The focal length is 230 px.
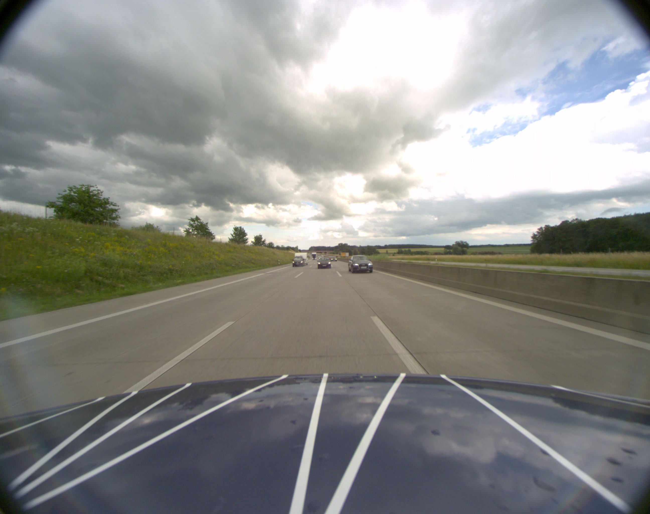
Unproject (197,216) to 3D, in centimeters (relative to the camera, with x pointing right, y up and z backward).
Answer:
(-2778, 933, -4923)

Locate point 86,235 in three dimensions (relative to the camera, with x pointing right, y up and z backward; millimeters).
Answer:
(-19418, 1918, -18453)

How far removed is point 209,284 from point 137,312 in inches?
322

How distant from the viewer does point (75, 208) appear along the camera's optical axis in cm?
2353

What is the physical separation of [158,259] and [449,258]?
52.1m

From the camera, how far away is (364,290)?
10.6 m

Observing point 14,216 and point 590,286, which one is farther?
point 14,216

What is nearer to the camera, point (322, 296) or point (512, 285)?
point (512, 285)

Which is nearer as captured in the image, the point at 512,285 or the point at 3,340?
the point at 3,340

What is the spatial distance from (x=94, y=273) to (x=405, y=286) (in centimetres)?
1754

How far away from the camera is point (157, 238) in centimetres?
2756

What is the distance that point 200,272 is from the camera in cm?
2365

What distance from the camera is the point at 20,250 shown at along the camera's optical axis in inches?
498

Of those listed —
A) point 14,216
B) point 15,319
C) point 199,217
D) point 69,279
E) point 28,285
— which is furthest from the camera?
point 199,217

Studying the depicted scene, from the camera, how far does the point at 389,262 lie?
22083 millimetres

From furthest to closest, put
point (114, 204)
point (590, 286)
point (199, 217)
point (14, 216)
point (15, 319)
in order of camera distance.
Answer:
point (199, 217)
point (114, 204)
point (14, 216)
point (15, 319)
point (590, 286)

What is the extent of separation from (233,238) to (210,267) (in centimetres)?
4856

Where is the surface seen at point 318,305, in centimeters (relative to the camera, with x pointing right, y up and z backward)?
(-26, -156, -778)

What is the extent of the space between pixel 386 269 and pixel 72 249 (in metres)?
23.4

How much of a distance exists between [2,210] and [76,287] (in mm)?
10185

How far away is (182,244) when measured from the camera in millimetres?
30205

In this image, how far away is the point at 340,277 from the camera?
17075 mm

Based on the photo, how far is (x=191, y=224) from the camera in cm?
4855
